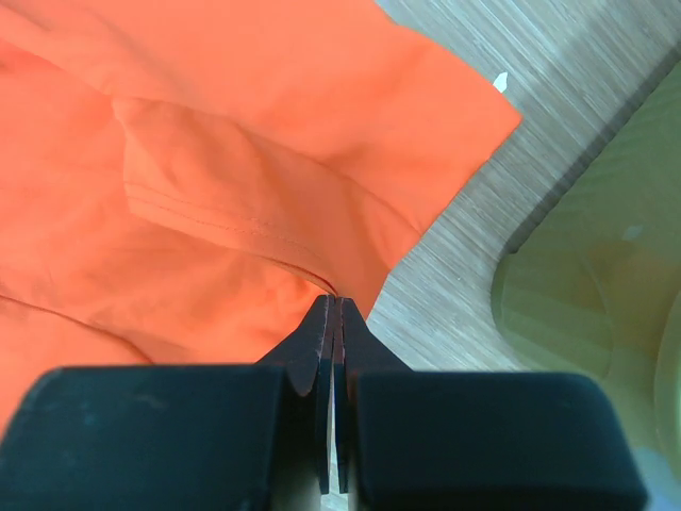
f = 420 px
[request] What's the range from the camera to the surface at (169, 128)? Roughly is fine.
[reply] 226 millimeters
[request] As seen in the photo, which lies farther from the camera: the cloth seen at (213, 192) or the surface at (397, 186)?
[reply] the surface at (397, 186)
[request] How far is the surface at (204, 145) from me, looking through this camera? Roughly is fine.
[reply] 228 millimeters
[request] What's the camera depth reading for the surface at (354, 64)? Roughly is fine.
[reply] 256 millimeters
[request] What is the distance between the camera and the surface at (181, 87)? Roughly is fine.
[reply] 240 millimeters
